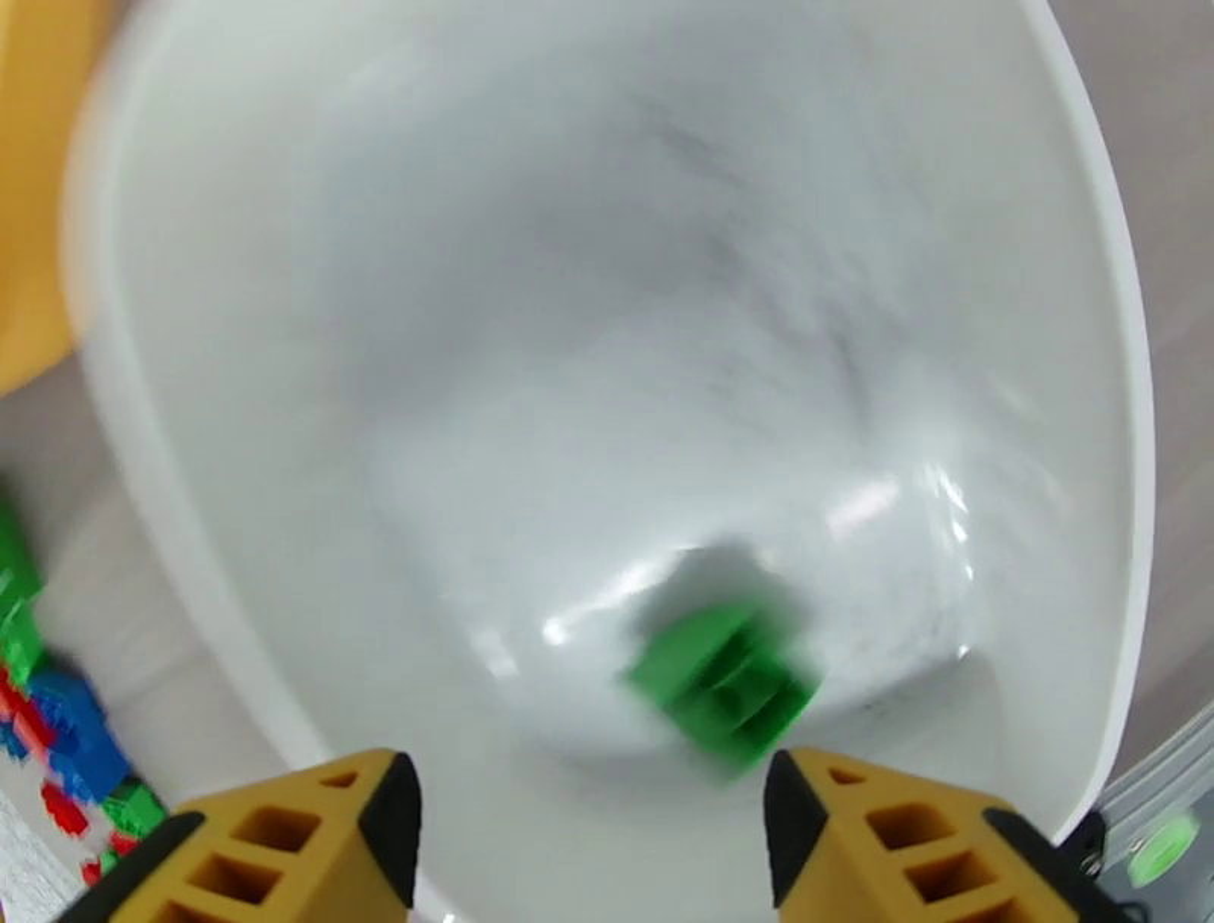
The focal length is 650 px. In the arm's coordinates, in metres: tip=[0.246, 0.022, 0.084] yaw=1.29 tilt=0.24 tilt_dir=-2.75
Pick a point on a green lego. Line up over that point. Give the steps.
Green lego: at (713, 671)
Spot straight below the gripper: (656, 583)
Offset right in the picture ≈ 0.015 m
Offset up in the picture ≈ -0.015 m
Picture right, in the arm's axes = (cos(yaw), sin(yaw)) = (cos(1.29), sin(1.29)) = (0.277, 0.961)
Picture up, in the arm's axes = (-sin(yaw), cos(yaw)) = (-0.961, 0.277)
Move = offset right × picture right + offset up × picture up = 0.015 × (0.277, 0.961) + (-0.015) × (-0.961, 0.277) = (0.019, 0.010) m
Target = tip + move = (0.246, 0.022) + (0.019, 0.010) = (0.265, 0.032) m
Length of the move = √(0.019² + 0.010²) = 0.021 m
Lined up to begin with (within 0.02 m)? 0.021 ≥ 0.02, so no
